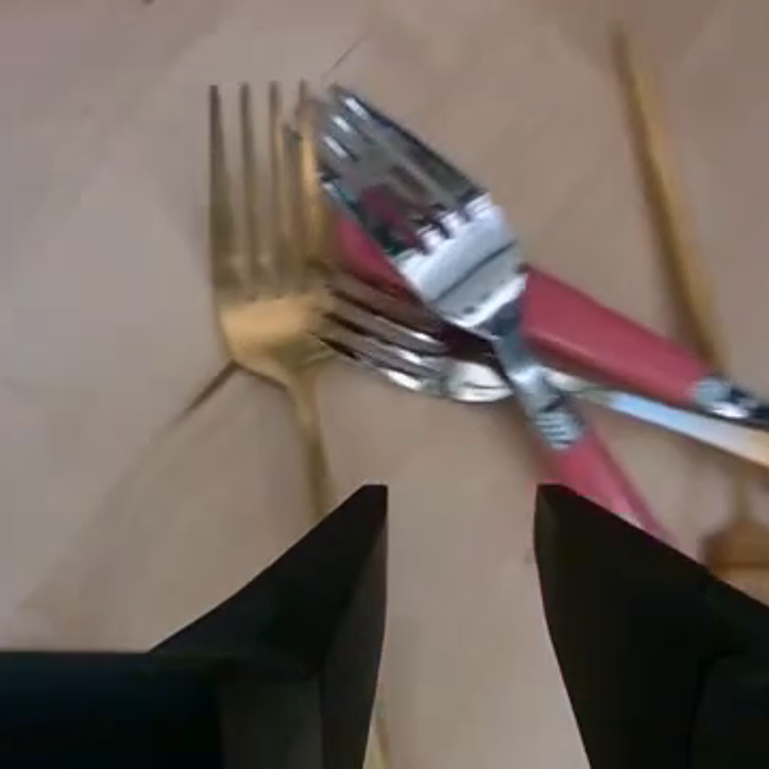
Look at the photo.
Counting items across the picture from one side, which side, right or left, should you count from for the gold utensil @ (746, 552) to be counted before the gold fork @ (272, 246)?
right
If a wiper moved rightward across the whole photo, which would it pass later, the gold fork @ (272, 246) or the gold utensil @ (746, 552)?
the gold utensil
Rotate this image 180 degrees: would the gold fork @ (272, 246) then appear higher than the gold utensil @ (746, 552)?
no
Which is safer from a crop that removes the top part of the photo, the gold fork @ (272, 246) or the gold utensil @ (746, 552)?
the gold utensil
